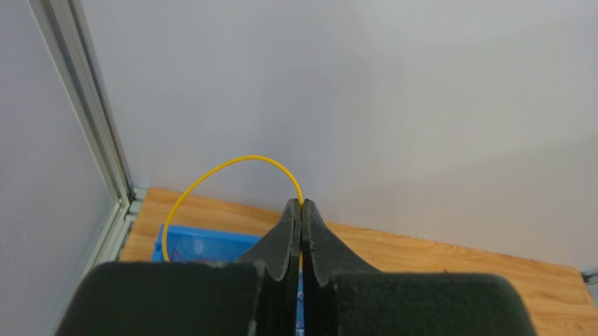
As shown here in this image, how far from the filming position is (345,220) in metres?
0.667

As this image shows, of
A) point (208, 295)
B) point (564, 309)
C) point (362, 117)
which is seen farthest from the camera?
point (564, 309)

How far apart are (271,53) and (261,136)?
0.143m

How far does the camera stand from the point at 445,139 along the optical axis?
17.57 inches

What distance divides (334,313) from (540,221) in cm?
77.7

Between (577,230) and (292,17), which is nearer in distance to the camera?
(292,17)

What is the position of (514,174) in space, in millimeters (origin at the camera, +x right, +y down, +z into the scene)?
(355, 6, 505)

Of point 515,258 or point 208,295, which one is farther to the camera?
point 515,258

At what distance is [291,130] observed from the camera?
45.0 cm

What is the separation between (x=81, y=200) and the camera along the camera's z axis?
1.525 ft

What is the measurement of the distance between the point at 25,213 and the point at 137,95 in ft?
0.620

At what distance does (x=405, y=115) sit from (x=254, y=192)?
322 millimetres

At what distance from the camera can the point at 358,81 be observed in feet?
1.231

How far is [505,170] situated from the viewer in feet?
1.631

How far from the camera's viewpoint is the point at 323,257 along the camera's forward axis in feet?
0.263

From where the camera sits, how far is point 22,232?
0.346 metres

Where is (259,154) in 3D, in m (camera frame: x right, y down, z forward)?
(-0.071, -0.027, 0.497)

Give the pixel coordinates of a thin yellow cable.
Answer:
(231, 162)
